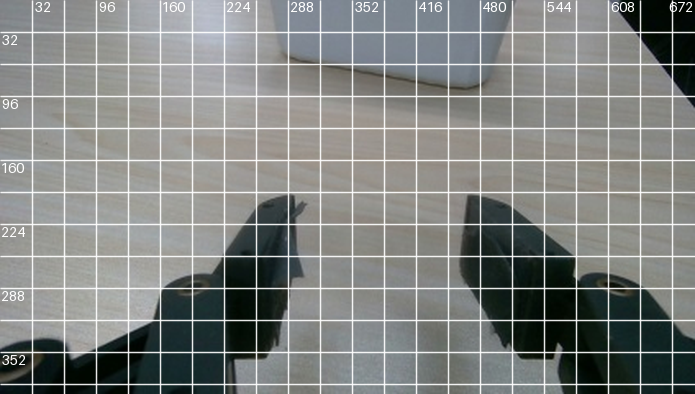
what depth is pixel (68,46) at 26.3cm
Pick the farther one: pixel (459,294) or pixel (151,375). pixel (459,294)
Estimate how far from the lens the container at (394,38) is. 20.9cm
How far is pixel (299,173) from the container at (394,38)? 10.3cm
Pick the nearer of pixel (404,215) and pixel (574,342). pixel (574,342)
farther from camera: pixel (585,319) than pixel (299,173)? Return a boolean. false
